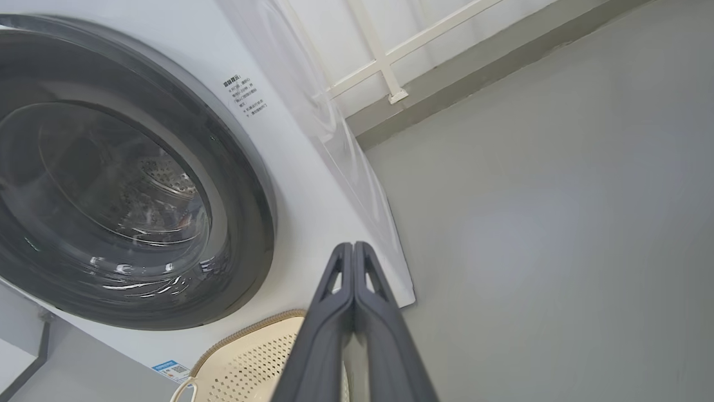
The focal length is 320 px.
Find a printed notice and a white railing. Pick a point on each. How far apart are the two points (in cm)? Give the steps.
Printed notice: pixel (244, 93), depth ≈ 34.8 cm
White railing: pixel (385, 57), depth ≈ 99.4 cm
Offset across the image ≈ 40.7 cm
Depth offset = 99.4 - 34.8 = 64.6 cm
Total distance = sqrt(offset across the image^2 + depth offset^2) = sqrt(40.7^2 + 64.6^2) = 76.4 cm
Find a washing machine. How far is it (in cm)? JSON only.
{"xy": [156, 185], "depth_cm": 45.7}
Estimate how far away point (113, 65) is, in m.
0.292
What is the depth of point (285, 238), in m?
0.462
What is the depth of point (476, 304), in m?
0.523
